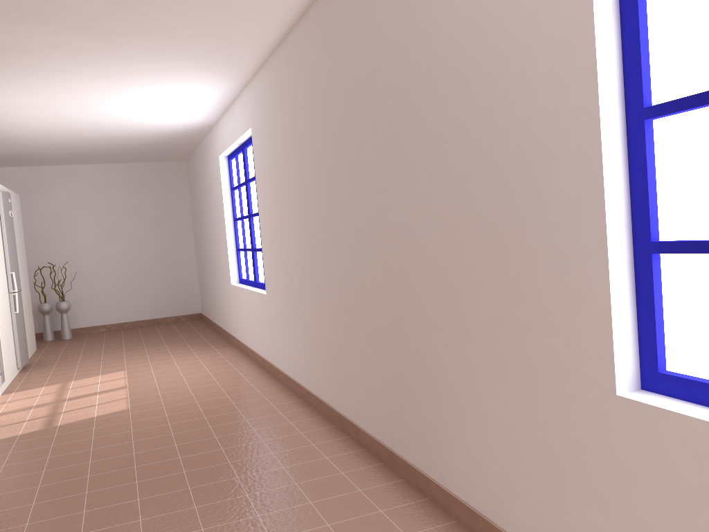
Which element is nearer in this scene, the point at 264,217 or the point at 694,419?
the point at 694,419

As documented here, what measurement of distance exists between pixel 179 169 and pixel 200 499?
7.46 meters

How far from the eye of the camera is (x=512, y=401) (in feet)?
6.72

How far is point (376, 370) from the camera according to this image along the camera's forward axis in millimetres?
3137

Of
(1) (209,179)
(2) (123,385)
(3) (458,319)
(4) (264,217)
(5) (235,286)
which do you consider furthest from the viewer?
(1) (209,179)

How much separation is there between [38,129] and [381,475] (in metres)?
5.31

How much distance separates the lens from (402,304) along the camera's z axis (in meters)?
2.77

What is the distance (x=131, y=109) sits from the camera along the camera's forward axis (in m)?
5.74

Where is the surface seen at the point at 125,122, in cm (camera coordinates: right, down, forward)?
(-237, -148, 635)

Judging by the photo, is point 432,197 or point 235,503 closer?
point 432,197

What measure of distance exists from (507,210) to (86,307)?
8.48 metres

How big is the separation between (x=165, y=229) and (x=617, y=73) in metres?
8.71

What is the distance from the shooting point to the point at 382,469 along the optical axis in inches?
120

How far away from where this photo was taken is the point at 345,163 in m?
3.26

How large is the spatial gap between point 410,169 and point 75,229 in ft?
25.6

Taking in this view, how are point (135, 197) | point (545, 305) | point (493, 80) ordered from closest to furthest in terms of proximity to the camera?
point (545, 305) < point (493, 80) < point (135, 197)

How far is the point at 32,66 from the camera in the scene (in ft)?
13.8

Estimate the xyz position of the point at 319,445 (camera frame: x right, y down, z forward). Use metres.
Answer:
(-0.20, 1.02, 3.47)

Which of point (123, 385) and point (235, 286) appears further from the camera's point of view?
point (235, 286)

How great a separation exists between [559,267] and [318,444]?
7.08 ft

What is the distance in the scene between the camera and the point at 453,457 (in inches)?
96.8

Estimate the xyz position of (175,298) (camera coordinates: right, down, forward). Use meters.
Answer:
(-2.79, 0.50, 9.59)

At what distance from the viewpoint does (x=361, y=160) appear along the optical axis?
9.99ft
